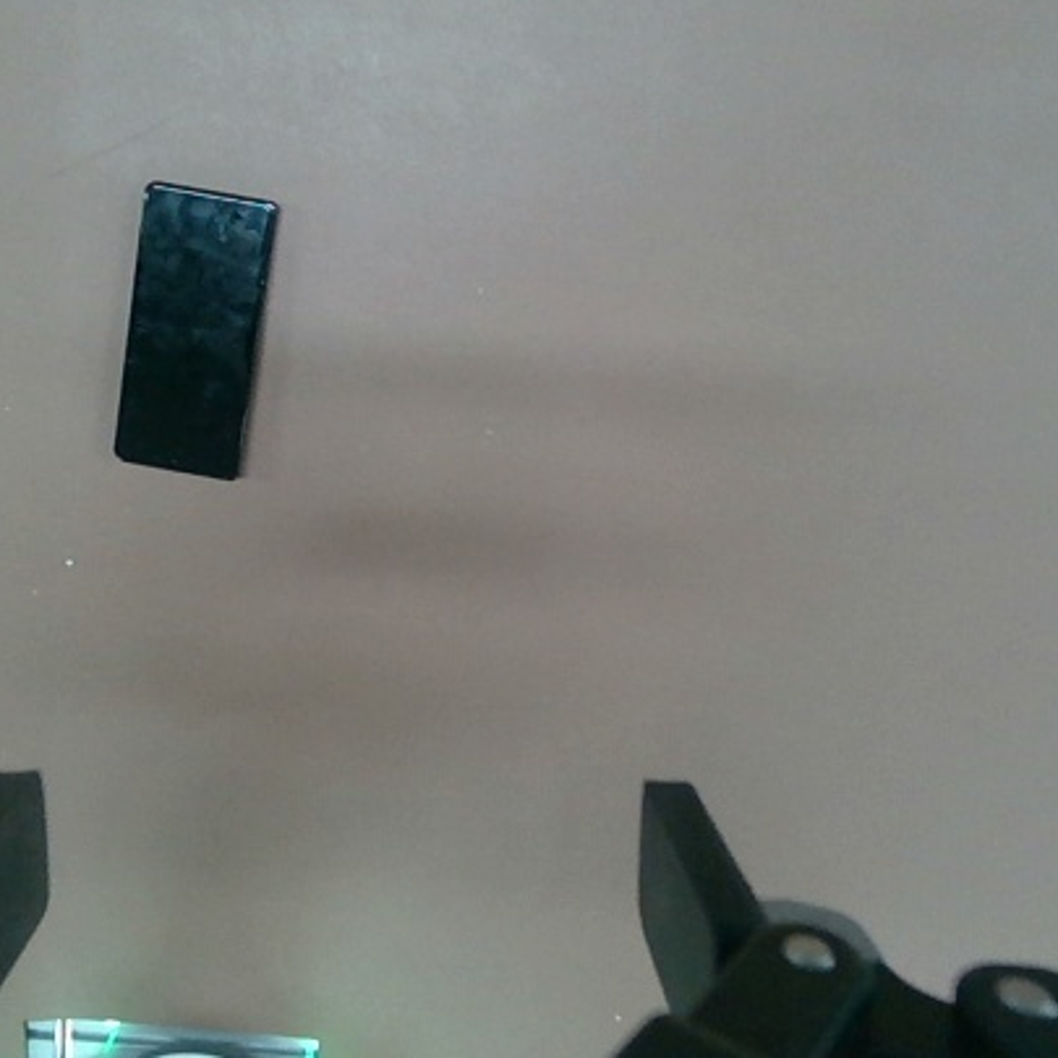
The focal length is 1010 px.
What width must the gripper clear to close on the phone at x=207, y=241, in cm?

Maybe 7.1 cm.

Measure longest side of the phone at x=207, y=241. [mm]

I'd put the phone at x=207, y=241 at 157 mm.

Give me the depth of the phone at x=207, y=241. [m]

I'd say 0.549 m.

